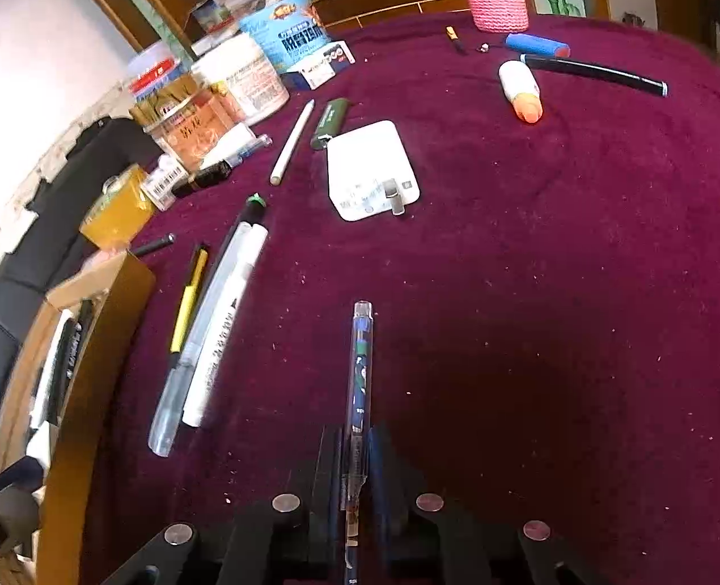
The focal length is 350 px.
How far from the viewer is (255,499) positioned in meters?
0.121

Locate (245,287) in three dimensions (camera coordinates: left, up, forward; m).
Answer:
(0.067, 0.004, 0.197)

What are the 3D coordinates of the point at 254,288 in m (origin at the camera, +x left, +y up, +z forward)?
(0.060, 0.003, 0.194)

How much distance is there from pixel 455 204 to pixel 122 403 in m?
0.241

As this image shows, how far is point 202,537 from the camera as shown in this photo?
59 millimetres

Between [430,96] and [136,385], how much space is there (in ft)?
1.035

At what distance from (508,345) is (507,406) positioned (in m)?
0.024

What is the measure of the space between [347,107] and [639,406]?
30.7 cm

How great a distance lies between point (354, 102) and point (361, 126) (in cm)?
5.9

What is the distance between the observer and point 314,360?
15.2 cm

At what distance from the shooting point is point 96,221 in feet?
0.990

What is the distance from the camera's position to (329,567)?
57mm

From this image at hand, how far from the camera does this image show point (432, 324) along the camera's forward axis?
0.464ft

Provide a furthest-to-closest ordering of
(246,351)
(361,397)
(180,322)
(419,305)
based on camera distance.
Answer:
(180,322), (246,351), (419,305), (361,397)

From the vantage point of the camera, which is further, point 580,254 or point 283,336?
point 283,336

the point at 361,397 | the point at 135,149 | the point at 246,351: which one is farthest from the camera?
the point at 135,149

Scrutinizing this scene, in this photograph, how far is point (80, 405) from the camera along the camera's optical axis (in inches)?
6.27

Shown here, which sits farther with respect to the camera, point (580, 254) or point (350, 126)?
point (350, 126)

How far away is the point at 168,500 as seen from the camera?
0.434 feet

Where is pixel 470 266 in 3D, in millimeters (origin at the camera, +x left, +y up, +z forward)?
(-49, 13, 151)

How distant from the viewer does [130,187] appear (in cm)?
31.5

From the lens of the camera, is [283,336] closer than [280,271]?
Yes

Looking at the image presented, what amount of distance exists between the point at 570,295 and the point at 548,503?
0.269 feet
